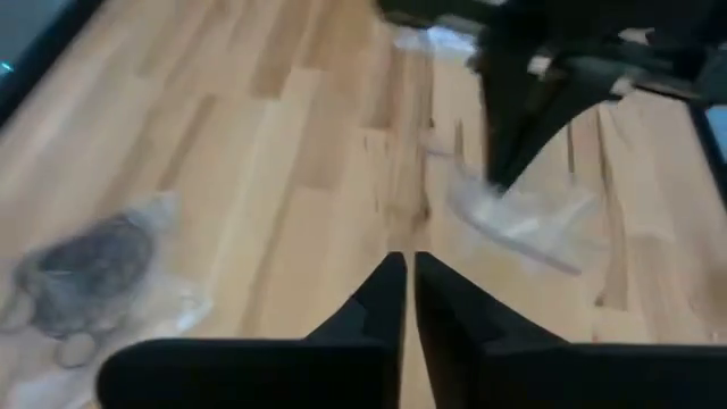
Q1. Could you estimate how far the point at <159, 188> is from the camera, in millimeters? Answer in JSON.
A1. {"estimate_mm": 350}

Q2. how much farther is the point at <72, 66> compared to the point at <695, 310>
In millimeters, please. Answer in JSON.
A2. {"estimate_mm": 126}

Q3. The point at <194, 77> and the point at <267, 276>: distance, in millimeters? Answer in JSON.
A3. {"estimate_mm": 263}

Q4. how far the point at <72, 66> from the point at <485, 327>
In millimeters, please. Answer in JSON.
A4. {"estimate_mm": 550}

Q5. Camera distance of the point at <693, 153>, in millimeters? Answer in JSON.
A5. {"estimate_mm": 380}

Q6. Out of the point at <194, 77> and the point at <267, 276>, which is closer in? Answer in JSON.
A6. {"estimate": "point at <267, 276>"}

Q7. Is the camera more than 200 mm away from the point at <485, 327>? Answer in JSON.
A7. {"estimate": false}

